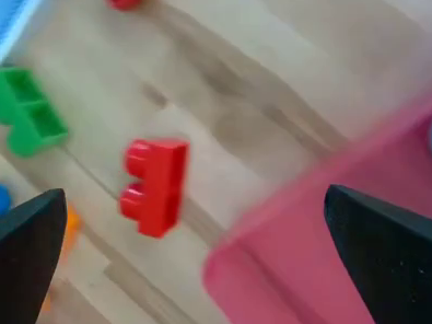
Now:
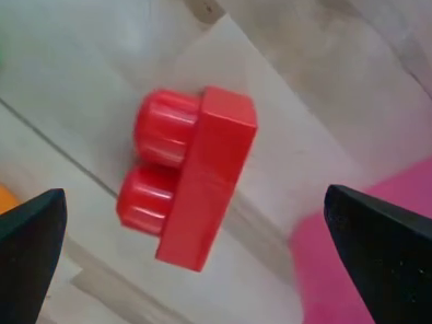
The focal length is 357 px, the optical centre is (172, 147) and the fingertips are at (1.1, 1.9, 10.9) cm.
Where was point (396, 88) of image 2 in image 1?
[271, 131]
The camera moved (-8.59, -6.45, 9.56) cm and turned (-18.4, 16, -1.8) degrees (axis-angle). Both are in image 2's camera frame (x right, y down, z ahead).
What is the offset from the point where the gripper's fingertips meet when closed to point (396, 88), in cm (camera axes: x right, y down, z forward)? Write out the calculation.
Same point in image 1: (271, 131)
Lens distortion: small
Without the rotation = (271, 131) rotated by (18.4, -16, 1.8) degrees = (173, 14)
Shift in x = 173 - 396 = -223 px
Pixels from centre = 173 - 172 = 1 px
Depth = (focal length * move right - pixels from centre * move ahead) / shift = (357 * (-8.59) - 1 * 9.56) / (-223) = (-3066.63 - 9.56) / (-223) = -3076.19 / (-223) = 13.8 cm
Right of the camera = (x - centre x) * depth / focal length = (396 - 172) * 13.8 / 357 = 8.7 cm
Down from the camera = (y - centre y) * depth / focal length = (88 - 147) * 13.8 / 357 = -2.3 cm
From the fingertips = (right, down, depth) - fingertips = (8.7, -2.3, 13.8) - (1.1, 1.9, 10.9) = (7.6, -4.2, 2.9) cm
Between the fingers? no
